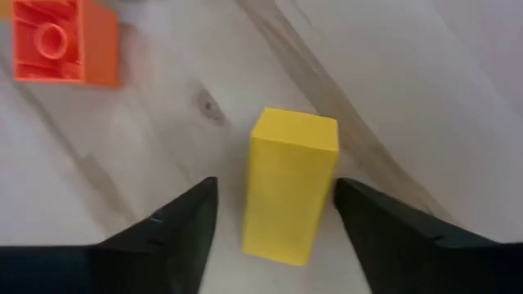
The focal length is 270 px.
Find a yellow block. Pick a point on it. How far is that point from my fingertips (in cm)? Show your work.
Where the fingertips would meet: pixel (286, 190), depth ≈ 10.9 cm
Yellow block: pixel (295, 149), depth ≈ 7.5 cm
Ahead = object depth - fingertip depth = 7.5 - 10.9 = -3.4 cm
Right of the fingertips ≈ -0.1 cm
Down from the fingertips ≈ -1.7 cm
Straight-line distance = √(ahead² + right² + down²) = √((-3.4)² + (-0.1)² + (-1.7)²) = 3.8 cm
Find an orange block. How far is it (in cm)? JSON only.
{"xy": [66, 28], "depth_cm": 9.6}
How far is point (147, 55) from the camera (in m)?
0.095
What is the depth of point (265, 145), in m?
0.076
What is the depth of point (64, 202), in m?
0.105
